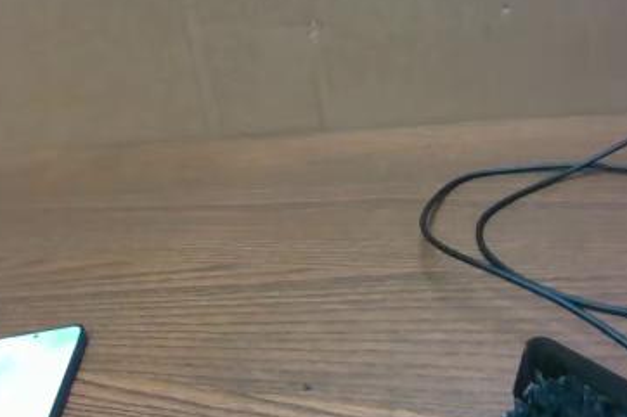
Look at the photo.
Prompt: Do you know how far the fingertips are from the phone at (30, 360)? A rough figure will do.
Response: 34 centimetres

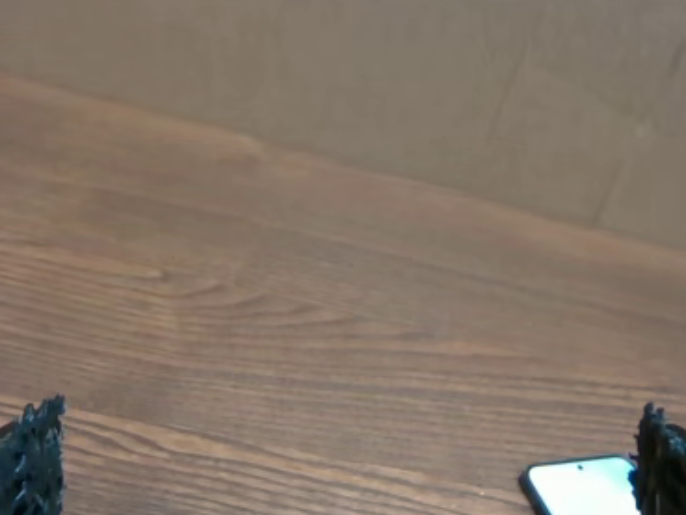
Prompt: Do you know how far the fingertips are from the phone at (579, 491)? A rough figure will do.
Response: 27 centimetres

